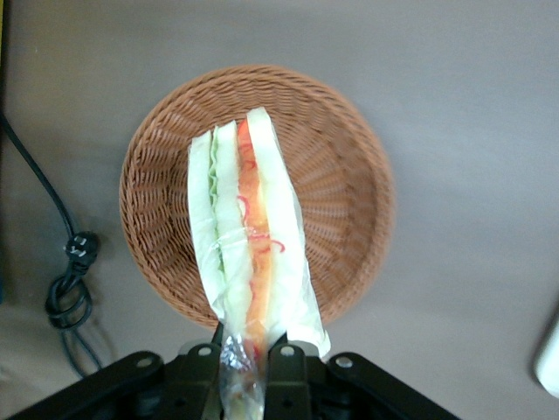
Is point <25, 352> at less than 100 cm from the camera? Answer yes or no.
Yes
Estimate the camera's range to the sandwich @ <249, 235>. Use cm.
About 13.3 cm
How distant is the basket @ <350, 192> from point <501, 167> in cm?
About 17.0 cm
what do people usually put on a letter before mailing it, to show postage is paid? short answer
a stamp
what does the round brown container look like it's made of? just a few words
woven wicker or rattan
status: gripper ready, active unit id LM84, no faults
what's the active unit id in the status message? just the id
LM84
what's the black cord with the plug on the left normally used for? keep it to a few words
supplying electrical power
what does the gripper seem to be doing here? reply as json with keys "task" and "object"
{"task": "placing into or picking up from a basket", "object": "wrapped sandwich"}
